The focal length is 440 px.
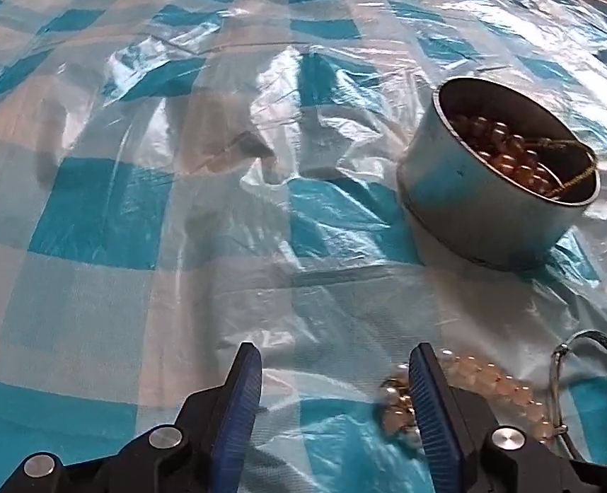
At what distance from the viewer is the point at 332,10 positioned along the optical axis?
1.195ft

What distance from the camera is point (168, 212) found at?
0.180 metres

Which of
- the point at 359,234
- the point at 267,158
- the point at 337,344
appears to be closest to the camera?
the point at 337,344

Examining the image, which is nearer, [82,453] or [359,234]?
[82,453]

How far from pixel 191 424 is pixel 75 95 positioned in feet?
0.661

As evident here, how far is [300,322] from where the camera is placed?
0.496 ft

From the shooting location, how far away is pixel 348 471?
11.3 centimetres

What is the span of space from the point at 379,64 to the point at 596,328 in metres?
0.218

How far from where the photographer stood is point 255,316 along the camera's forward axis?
0.491 feet

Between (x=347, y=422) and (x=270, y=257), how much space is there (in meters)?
0.069

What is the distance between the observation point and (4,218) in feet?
0.506

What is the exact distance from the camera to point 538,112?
22.0 cm

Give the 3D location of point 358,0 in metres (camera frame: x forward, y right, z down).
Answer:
(0.415, 0.055, -0.265)

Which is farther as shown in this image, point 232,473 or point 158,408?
point 158,408

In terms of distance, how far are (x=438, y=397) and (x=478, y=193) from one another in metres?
0.111

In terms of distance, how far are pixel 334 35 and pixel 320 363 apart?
269 millimetres

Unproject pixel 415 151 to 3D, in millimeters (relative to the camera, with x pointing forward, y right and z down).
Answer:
(205, 54, -46)

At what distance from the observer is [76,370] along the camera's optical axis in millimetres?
130

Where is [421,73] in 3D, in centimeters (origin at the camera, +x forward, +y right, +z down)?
(28.7, 8.3, -12.4)

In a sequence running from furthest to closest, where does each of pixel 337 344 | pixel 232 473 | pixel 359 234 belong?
pixel 359 234
pixel 337 344
pixel 232 473

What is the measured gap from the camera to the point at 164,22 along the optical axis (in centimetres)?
29.5

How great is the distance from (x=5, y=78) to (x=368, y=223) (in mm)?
235

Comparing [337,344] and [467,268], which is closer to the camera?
[337,344]
